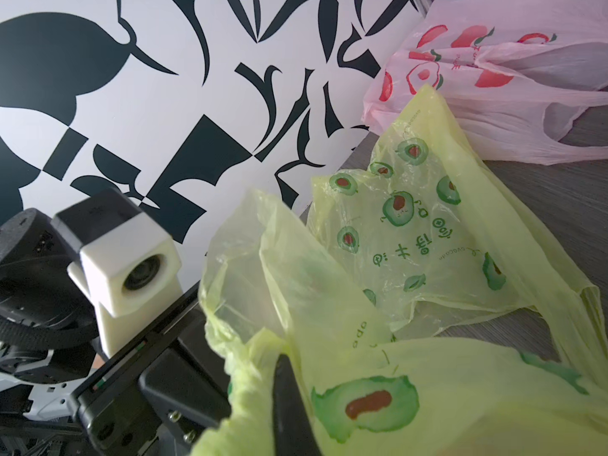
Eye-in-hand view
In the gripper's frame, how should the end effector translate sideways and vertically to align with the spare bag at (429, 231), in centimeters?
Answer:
right: 22; down: 13
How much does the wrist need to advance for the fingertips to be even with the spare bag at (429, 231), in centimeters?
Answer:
30
